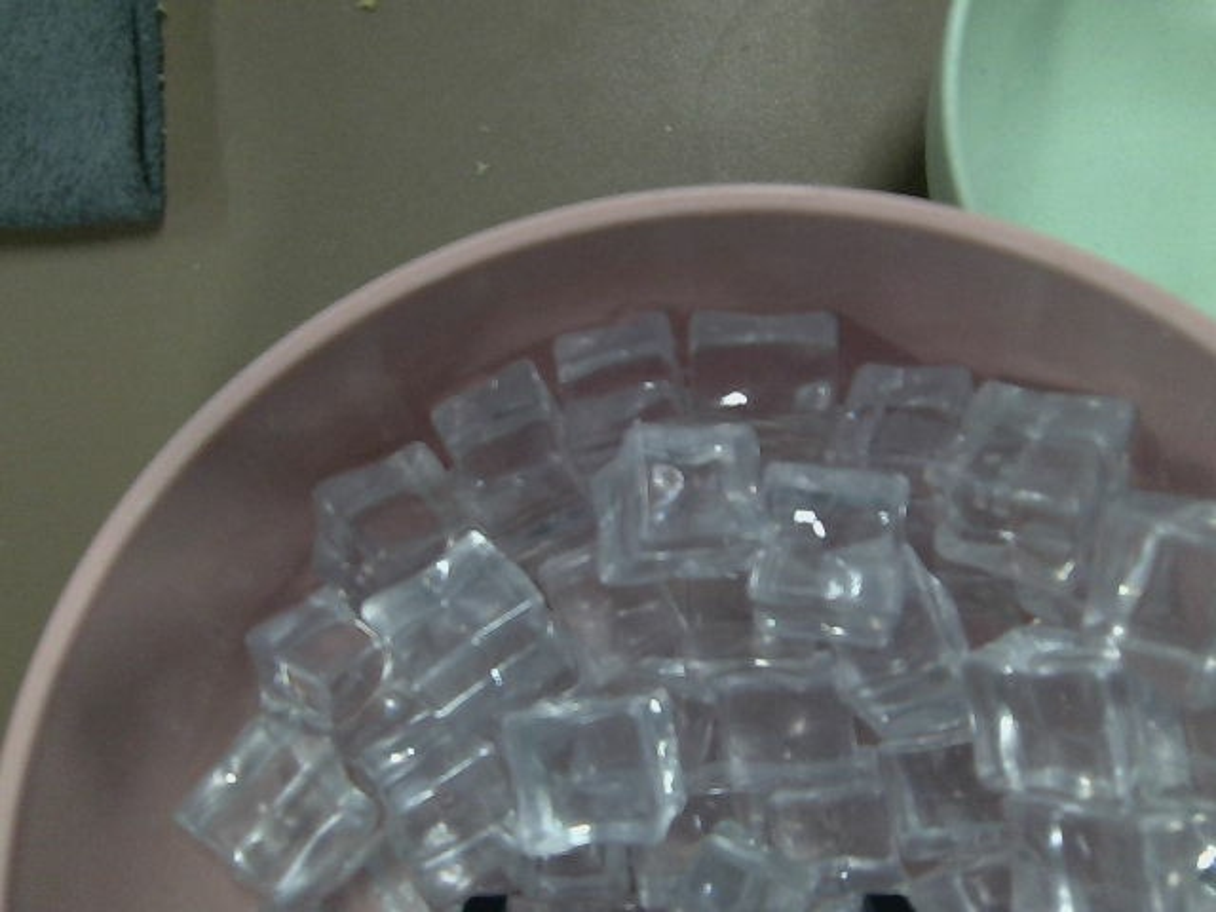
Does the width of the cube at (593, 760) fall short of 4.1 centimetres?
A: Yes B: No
A
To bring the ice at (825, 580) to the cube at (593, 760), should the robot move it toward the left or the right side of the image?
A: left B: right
A
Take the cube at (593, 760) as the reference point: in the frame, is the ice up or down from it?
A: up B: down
A
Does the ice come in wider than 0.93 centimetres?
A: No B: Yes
B
